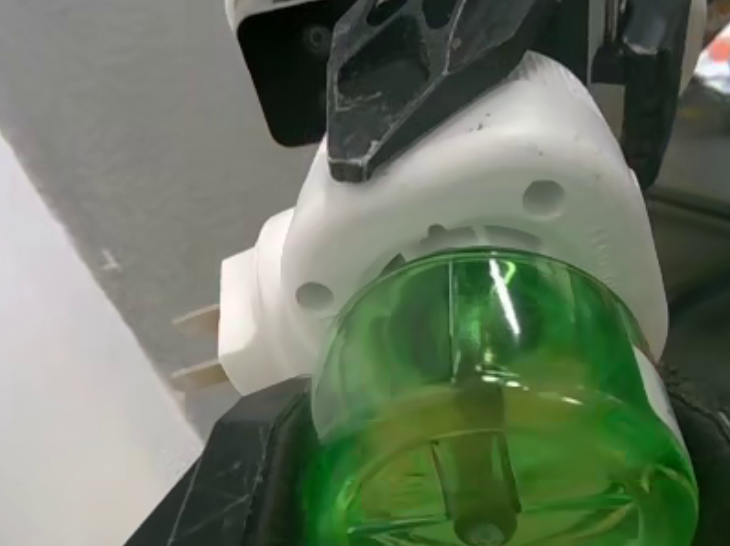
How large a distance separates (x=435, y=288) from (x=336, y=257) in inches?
0.79

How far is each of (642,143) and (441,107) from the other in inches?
3.17

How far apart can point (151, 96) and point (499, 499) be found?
0.533 meters

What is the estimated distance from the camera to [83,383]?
435 mm

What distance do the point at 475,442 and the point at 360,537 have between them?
0.054 ft

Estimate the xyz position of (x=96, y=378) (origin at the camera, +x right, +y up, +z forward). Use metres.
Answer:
(-0.169, -0.066, 0.462)

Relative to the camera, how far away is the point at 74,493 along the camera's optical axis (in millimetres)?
349

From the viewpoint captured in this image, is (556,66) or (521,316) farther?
(556,66)

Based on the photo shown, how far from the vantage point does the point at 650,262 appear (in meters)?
0.091

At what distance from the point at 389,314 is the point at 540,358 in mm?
18

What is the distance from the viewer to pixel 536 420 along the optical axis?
0.067m

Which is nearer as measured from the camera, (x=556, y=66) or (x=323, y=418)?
(x=323, y=418)

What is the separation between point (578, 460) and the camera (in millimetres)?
68

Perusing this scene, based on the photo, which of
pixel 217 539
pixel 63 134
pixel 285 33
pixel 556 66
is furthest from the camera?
pixel 63 134

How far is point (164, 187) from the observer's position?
1.882 feet

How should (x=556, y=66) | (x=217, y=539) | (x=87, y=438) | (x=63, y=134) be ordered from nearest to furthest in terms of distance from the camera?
(x=217, y=539) → (x=556, y=66) → (x=87, y=438) → (x=63, y=134)

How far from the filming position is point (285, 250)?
10.0 cm

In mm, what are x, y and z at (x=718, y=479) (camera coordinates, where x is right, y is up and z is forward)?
(36, -21, 69)

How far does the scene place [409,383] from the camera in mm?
71

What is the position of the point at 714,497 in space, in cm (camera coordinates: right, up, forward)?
(3.6, -2.3, 7.0)

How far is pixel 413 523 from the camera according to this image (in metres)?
0.073

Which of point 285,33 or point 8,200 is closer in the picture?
point 285,33

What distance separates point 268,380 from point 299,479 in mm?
42
